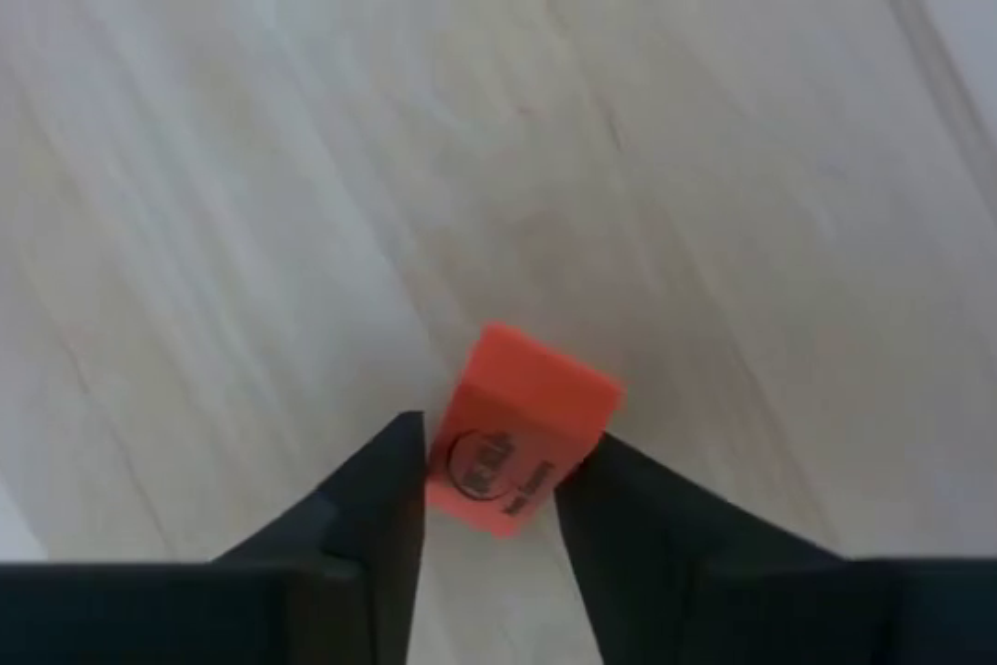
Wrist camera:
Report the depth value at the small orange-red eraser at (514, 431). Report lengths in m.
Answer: 0.089 meters from the camera.
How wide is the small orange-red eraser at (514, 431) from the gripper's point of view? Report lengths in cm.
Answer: Somewhere near 2.1 centimeters.
